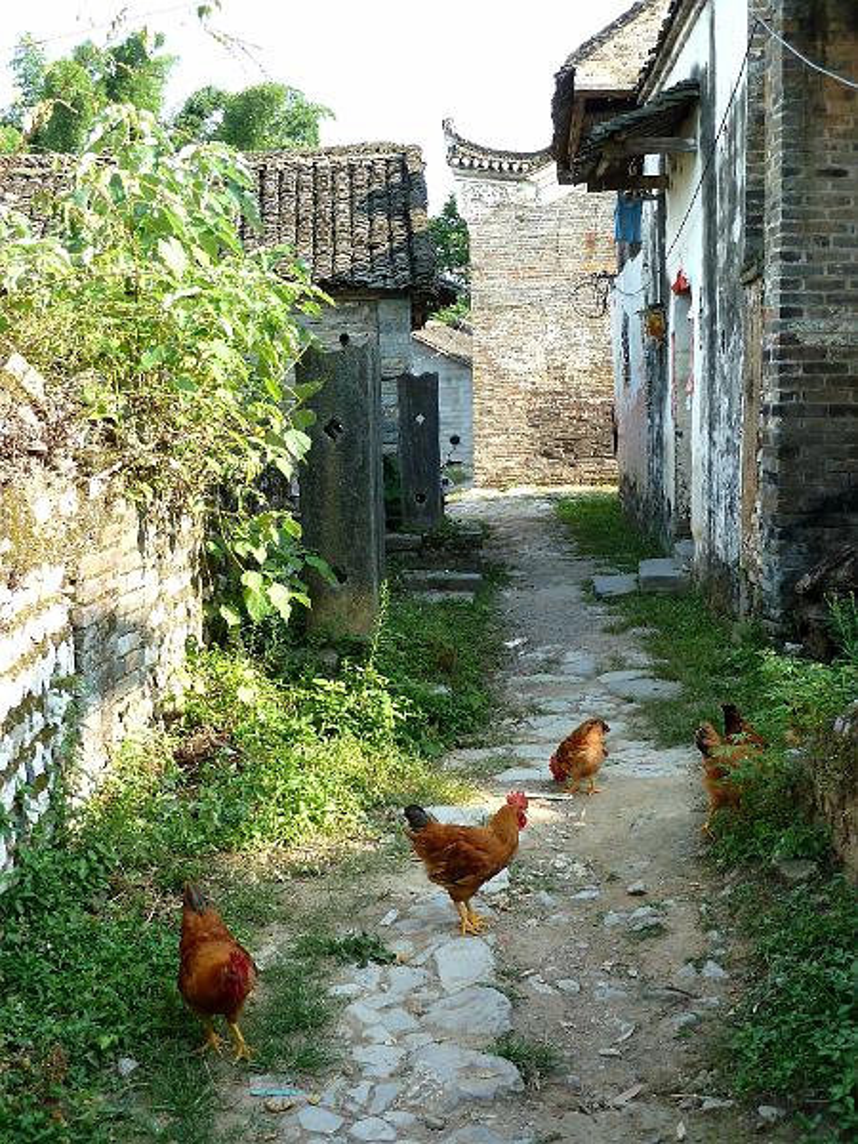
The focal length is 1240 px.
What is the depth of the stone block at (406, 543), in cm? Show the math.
Opposite edges: (384, 543), (423, 541)
Actual size ≈ 39.4 cm
Apparent size = √((423 − 384)² + (543 − 541)²) = 39 px
Distance = focal length × actual size / apparent size = 1240 × 39.4 / 39 = 1252.7 cm
